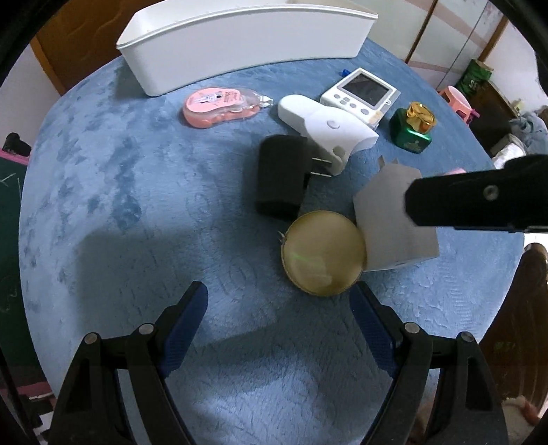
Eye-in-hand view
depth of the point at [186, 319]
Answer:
Roughly 8.2cm
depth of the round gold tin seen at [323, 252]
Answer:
Roughly 11.7cm
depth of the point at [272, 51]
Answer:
Roughly 18.4cm
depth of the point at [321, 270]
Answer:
Roughly 11.5cm
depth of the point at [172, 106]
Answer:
Roughly 17.5cm
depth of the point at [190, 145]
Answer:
Roughly 15.9cm
